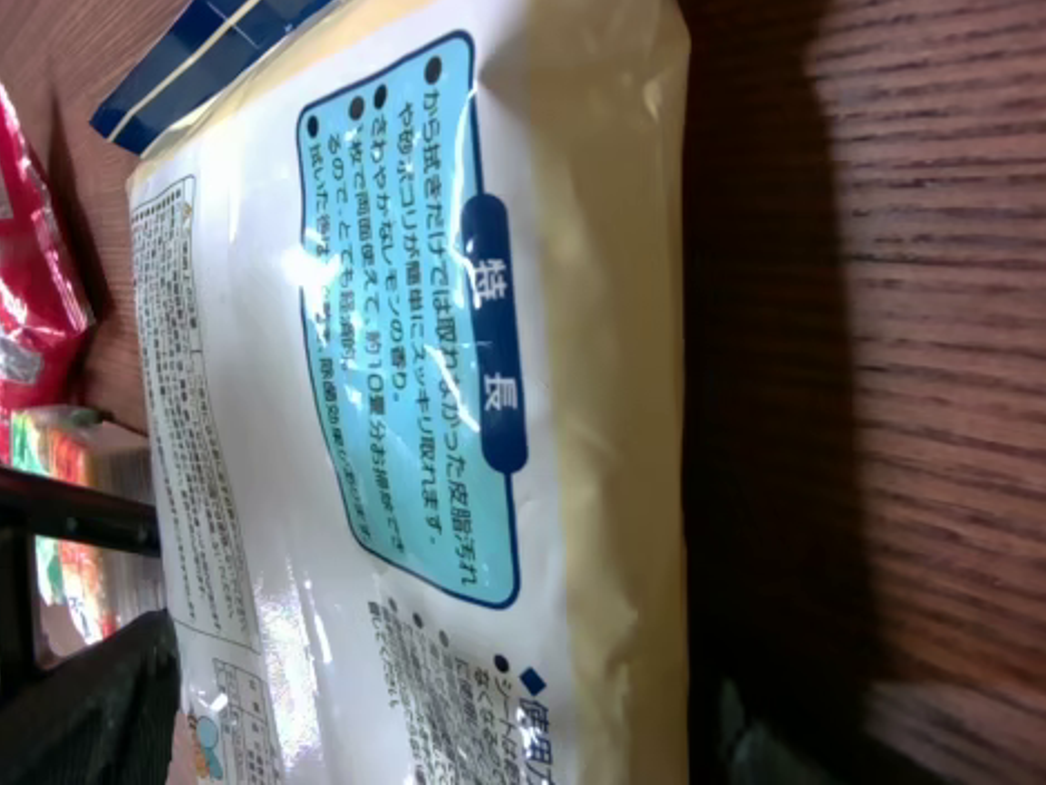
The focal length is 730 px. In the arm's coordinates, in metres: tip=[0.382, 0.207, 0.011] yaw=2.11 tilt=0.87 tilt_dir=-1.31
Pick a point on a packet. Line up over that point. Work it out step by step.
Packet: pixel (407, 201)
Where the gripper would land: (415, 648)
Offset right in the picture ~ 0.004 m
Offset up in the picture ~ 0.057 m
Picture right, in the arm's axes = (cos(yaw), sin(yaw)) = (cos(2.11), sin(2.11)) = (-0.513, 0.858)
Picture up, in the arm's axes = (-sin(yaw), cos(yaw)) = (-0.858, -0.513)
Move = offset right * picture right + offset up * picture up = 0.004 * (-0.513, 0.858) + 0.057 * (-0.858, -0.513) = (-0.051, -0.026) m
New position = tip + move = (0.382, 0.207) + (-0.051, -0.026) = (0.331, 0.181) m
Length of the move = sqrt((-0.051)**2 + (-0.026)**2) = 0.057 m
Lined up to begin with (within 0.02 m)? 0.057 >= 0.02, so no
